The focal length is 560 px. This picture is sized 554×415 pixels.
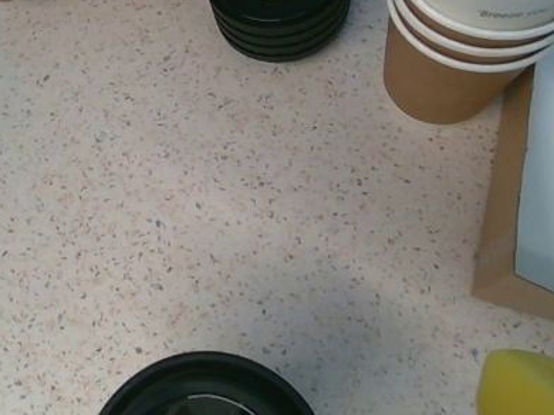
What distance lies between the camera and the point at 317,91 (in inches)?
14.29

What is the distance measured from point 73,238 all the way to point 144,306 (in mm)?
62

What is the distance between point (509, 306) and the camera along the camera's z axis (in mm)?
316

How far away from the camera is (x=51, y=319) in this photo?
31.5 cm

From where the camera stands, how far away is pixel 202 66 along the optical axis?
0.369 m

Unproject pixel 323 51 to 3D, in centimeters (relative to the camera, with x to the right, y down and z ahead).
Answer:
(3.1, -10.5, 37.3)

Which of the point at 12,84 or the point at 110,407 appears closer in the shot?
the point at 110,407

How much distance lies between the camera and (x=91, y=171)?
1.131ft

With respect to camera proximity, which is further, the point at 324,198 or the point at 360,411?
the point at 324,198

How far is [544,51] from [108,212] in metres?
0.249

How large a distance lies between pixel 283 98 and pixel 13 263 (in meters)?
0.198

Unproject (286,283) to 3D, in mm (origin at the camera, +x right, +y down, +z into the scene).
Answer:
(5, 43, 323)

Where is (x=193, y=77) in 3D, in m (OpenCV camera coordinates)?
(-0.056, -0.088, 0.367)

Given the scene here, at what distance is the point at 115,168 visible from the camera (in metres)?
0.346

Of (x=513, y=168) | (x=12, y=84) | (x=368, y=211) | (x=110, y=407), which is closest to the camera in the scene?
(x=110, y=407)

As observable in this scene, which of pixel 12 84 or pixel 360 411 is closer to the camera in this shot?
pixel 360 411

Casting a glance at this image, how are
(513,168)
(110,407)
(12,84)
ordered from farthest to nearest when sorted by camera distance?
(12,84) > (513,168) > (110,407)

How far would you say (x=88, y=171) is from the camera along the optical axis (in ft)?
1.131

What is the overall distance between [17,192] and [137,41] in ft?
0.431

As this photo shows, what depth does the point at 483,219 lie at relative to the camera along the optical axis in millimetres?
336

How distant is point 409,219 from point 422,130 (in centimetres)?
6.0

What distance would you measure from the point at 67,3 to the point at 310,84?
0.623 feet

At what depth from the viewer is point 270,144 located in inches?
13.82
